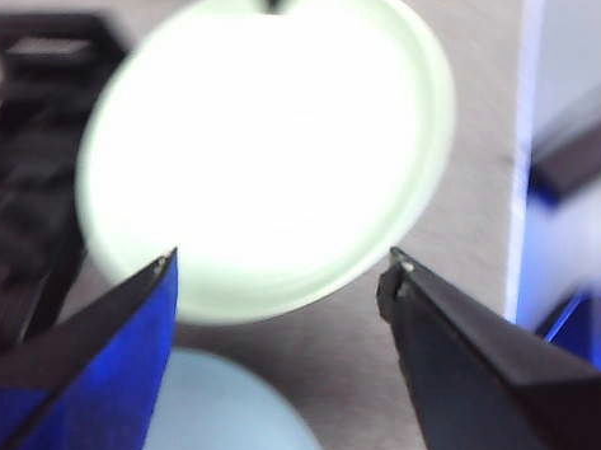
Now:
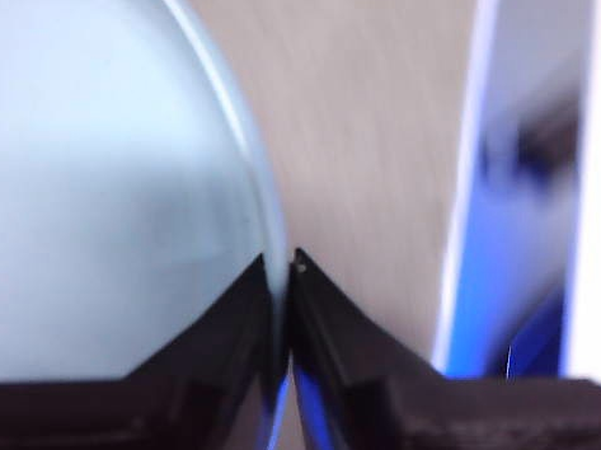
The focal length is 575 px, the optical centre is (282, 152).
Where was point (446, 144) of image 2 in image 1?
[507, 97]
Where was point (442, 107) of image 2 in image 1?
[501, 70]
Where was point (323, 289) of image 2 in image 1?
on the gripper
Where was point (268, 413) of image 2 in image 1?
on the gripper
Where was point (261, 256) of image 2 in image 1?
on the gripper
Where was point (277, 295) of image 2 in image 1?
on the gripper
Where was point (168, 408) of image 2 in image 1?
on the gripper
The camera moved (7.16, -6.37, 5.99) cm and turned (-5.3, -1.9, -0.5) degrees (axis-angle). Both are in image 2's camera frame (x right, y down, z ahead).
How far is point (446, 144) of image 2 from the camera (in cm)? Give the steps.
Match in image 1: (507, 97)
Lens distortion: small
Without the rotation = (507, 97) rotated by (5.3, 1.9, 0.5) degrees = (533, 44)
Shift in y = 44 - 144 = -100 px
Pixels from centre = 44 - 152 = -108 px
Depth = (focal length · move down - pixels from centre · move ahead) / shift = (575 · (-6.37) - (-108) · 5.99) / (-100) = (-3662.75 - (-646.92)) / (-100) = -3015.83 / (-100) = 30.2 cm
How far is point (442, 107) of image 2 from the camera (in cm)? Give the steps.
Match in image 1: (501, 70)
Lens distortion: small
Without the rotation = (501, 70) rotated by (5.3, 1.9, 0.5) degrees = (528, 15)
Shift in y = 15 - 107 = -92 px
Pixels from centre = 15 - 152 = -137 px
Depth = (focal length · move down - pixels from centre · move ahead) / shift = (575 · (-6.37) - (-137) · 5.99) / (-92) = (-3662.75 - (-820.63)) / (-92) = -2842.12 / (-92) = 30.9 cm
